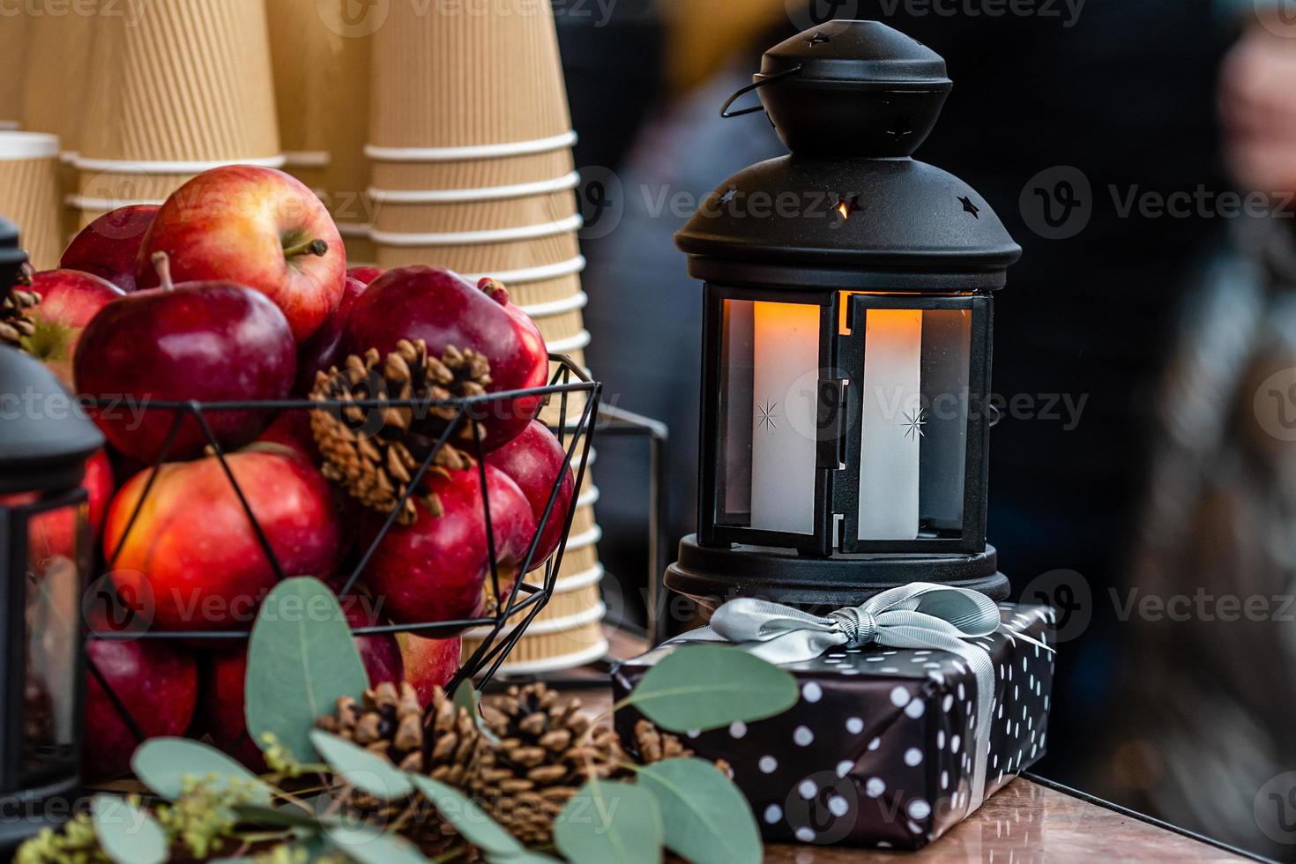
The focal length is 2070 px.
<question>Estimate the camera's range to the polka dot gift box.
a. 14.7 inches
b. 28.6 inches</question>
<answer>b. 28.6 inches</answer>
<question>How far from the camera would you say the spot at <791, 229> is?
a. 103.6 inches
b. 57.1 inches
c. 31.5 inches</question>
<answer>c. 31.5 inches</answer>
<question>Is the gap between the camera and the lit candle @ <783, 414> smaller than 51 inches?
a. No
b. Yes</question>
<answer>b. Yes</answer>
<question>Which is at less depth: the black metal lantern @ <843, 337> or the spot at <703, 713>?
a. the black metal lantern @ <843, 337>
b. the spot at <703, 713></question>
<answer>b. the spot at <703, 713></answer>
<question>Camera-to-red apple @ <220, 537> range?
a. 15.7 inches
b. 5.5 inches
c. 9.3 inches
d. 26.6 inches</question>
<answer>d. 26.6 inches</answer>
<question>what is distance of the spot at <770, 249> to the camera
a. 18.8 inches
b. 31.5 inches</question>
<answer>b. 31.5 inches</answer>
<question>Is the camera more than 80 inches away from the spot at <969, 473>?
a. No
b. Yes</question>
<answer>a. No</answer>
